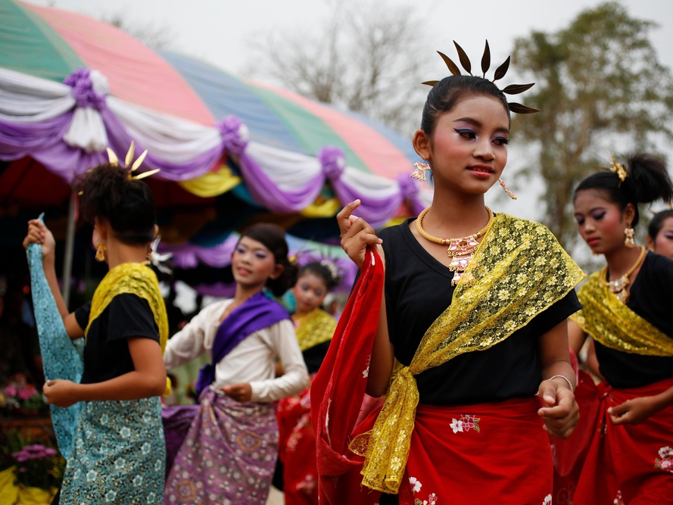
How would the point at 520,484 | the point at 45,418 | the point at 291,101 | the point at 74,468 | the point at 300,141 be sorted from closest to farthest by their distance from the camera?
the point at 520,484 < the point at 74,468 < the point at 45,418 < the point at 300,141 < the point at 291,101

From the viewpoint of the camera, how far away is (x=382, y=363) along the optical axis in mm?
2144

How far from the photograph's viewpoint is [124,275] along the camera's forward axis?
9.89 feet

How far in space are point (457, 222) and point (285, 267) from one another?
245 centimetres

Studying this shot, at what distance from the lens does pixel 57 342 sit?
10.4 feet

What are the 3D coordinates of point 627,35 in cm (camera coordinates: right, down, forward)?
(960, -717, 2265)

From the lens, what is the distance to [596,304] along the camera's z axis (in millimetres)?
3530

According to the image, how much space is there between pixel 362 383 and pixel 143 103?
641 centimetres

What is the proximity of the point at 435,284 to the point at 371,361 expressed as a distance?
1.02 ft

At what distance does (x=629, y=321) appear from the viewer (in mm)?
3323

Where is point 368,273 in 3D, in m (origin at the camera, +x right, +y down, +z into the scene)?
(0.09, 0.06, 1.98)

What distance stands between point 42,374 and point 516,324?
289 inches

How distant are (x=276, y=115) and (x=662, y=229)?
6728 mm

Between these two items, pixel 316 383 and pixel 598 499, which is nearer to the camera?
pixel 316 383

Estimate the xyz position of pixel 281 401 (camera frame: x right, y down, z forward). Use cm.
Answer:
(-45, 122, 567)

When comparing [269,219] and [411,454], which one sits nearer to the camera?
[411,454]

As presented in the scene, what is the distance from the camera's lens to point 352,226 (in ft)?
6.52

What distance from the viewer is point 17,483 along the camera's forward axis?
492 cm

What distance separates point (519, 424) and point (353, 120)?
39.5 feet

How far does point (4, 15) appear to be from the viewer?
6932 millimetres

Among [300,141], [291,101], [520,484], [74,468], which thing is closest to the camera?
[520,484]

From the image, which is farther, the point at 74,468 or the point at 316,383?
the point at 74,468

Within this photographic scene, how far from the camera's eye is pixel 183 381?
352 inches
